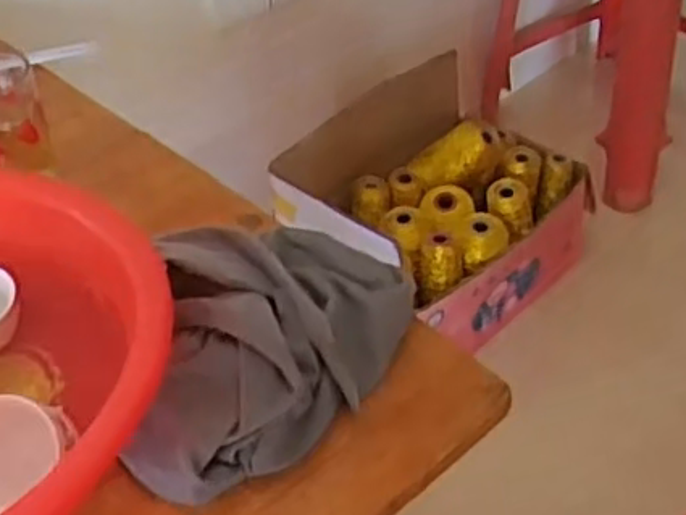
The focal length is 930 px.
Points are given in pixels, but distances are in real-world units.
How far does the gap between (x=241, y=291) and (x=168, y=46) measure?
2.128ft

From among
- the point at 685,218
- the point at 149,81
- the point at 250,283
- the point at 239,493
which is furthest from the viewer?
the point at 685,218

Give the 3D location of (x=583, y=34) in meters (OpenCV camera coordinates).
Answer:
(0.439, -0.406, 1.683)

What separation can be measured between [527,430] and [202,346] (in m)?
0.793

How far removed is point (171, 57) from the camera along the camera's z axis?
42.73 inches

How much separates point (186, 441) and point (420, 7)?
1.012 meters

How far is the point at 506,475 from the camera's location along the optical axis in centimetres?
114.2

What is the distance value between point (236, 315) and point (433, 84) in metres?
0.827

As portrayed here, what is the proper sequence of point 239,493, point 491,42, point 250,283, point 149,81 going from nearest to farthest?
point 239,493, point 250,283, point 149,81, point 491,42

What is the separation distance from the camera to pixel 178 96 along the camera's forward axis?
1107mm

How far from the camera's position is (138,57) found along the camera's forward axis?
1061 mm

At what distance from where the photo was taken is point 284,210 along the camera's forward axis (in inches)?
43.09

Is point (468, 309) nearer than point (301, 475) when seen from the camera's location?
No

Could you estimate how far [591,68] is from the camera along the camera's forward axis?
1707 mm

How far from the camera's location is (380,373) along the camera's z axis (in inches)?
19.26

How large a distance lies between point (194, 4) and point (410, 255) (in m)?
0.388

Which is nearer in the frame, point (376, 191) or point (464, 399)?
point (464, 399)

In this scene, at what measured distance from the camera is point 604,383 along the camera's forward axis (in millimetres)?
1254

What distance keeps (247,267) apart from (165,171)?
0.161 m

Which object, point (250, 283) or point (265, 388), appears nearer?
point (265, 388)

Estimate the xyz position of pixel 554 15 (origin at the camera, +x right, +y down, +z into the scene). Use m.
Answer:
(0.372, -0.425, 1.622)

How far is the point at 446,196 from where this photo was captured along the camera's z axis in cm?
119.0

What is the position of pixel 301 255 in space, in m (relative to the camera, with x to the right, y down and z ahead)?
(-0.024, -0.001, 0.529)
